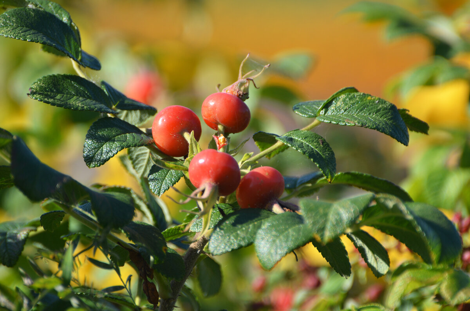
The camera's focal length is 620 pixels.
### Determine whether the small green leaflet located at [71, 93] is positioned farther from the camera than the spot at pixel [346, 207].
yes

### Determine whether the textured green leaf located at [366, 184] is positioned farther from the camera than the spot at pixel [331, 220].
yes

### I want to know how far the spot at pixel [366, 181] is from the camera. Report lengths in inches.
11.2 inches or so.

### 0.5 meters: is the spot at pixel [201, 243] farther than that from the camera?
no

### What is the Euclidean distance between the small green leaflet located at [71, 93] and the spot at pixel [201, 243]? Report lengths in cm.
Roughly 8.4 centimeters in a straight line.

